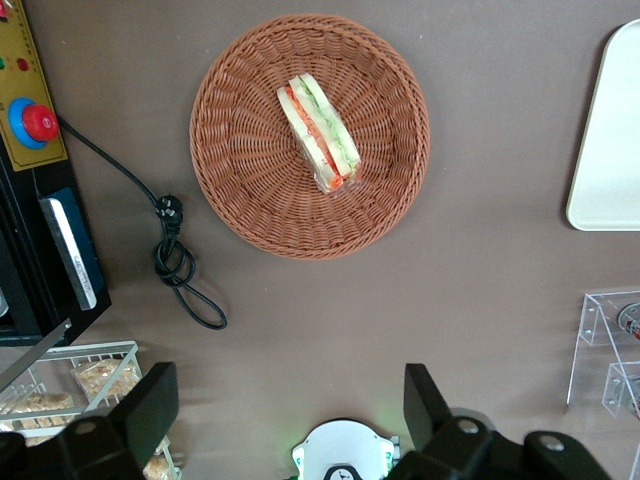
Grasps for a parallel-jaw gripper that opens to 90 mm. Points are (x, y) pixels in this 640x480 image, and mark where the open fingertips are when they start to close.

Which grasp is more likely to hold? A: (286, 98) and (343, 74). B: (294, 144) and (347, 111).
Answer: B

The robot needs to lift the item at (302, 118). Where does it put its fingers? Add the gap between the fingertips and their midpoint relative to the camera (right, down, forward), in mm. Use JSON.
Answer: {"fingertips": [[295, 146], [346, 110]], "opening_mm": 69, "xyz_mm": [-2, -131, 436]}

